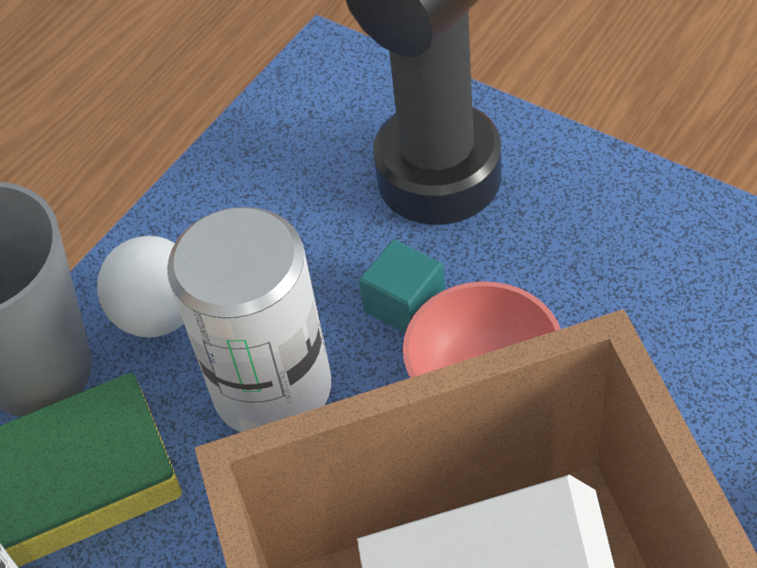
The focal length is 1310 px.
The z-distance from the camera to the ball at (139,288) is 71 centimetres.
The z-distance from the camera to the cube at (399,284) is 71 centimetres.
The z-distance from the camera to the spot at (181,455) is 70 centimetres.
